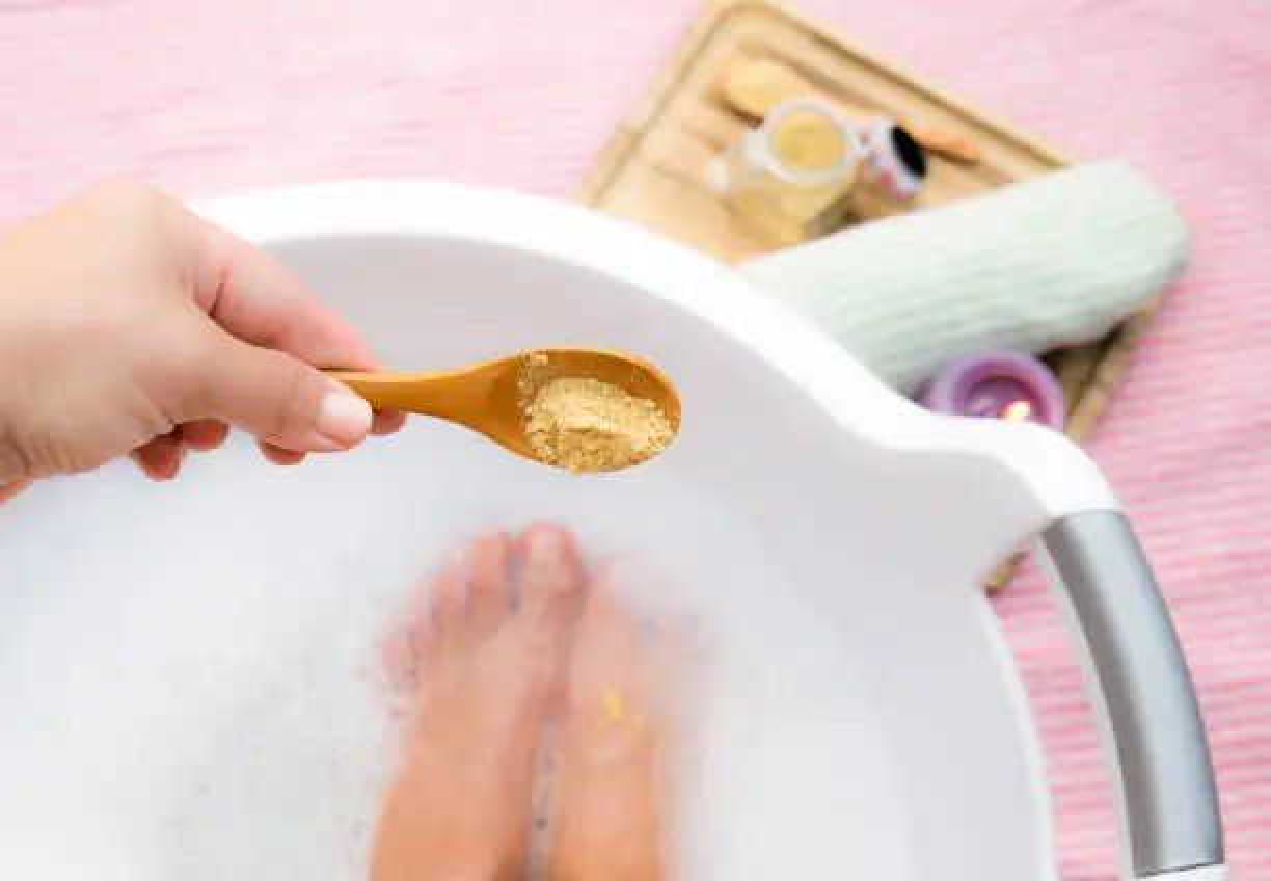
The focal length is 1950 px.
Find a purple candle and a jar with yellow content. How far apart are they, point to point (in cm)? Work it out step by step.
Purple candle: pixel (997, 389), depth ≈ 91.8 cm
Jar with yellow content: pixel (790, 169), depth ≈ 92.2 cm
Difference in the image plane ≈ 14.3 cm
Depth difference = 92.2 - 91.8 = 0.4 cm
Total distance = √(difference in the image plane² + depth difference²) = √(14.3² + 0.4²) = 14.3 cm
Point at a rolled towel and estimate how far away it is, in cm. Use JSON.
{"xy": [987, 271], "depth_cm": 89.3}
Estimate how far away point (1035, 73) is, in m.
1.009
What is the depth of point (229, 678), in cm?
94.3
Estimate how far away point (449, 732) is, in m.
0.944
